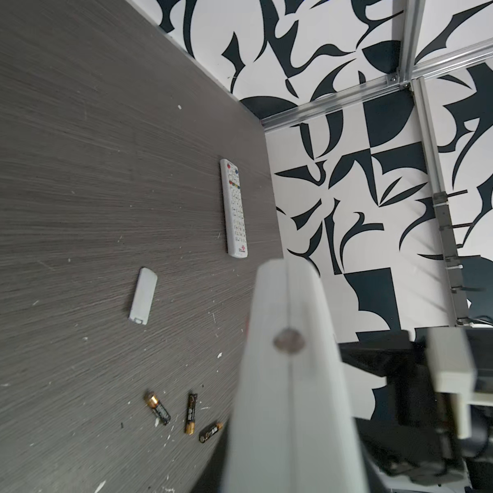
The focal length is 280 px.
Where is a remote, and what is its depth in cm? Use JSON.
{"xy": [231, 178], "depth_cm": 55.2}
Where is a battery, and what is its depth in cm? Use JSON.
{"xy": [151, 399], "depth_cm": 31.3}
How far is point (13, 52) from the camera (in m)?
0.244
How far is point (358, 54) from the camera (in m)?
0.662
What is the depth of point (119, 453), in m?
0.277
